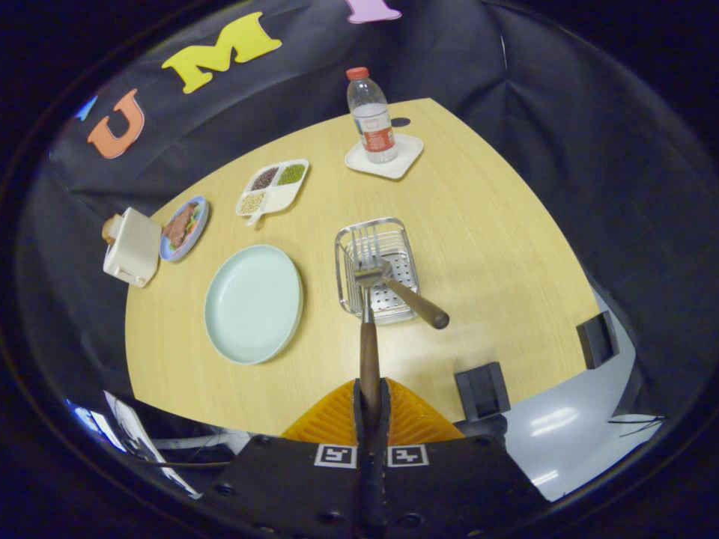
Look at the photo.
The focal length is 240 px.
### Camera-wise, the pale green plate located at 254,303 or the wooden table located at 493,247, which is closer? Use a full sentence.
Between the wooden table located at 493,247 and the pale green plate located at 254,303, the nearer to the camera turns out to be the wooden table.

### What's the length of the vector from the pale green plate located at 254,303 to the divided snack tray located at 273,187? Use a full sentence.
The vector from the pale green plate located at 254,303 to the divided snack tray located at 273,187 has a length of 27.9 cm.

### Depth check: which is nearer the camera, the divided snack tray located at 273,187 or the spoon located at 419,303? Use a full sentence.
The nearer to the camera, of the divided snack tray located at 273,187 and the spoon located at 419,303, is the spoon.

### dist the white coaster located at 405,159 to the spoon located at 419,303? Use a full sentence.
distance from the white coaster located at 405,159 to the spoon located at 419,303 is roughly 37.0 cm

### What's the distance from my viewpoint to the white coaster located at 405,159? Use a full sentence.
The distance between the lens and the white coaster located at 405,159 is 40.8 cm.

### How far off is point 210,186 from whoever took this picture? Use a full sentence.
Point 210,186 appears at a camera distance of 60.6 cm.

